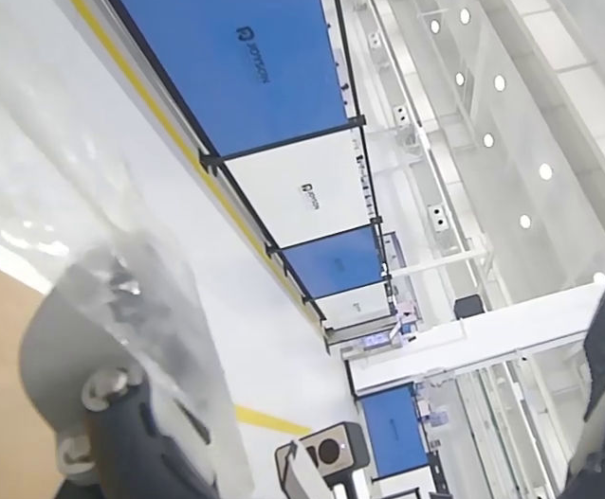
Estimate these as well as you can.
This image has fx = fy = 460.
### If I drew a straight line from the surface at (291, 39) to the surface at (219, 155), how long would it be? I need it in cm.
103 cm.

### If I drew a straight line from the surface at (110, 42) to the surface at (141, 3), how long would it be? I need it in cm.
24 cm.

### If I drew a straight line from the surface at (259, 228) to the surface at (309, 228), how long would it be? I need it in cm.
45 cm.

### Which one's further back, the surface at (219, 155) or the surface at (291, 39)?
The surface at (219, 155).

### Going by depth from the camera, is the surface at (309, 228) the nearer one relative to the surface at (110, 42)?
No.

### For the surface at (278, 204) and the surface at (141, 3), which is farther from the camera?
The surface at (278, 204).

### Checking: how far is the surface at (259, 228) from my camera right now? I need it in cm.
409 cm.

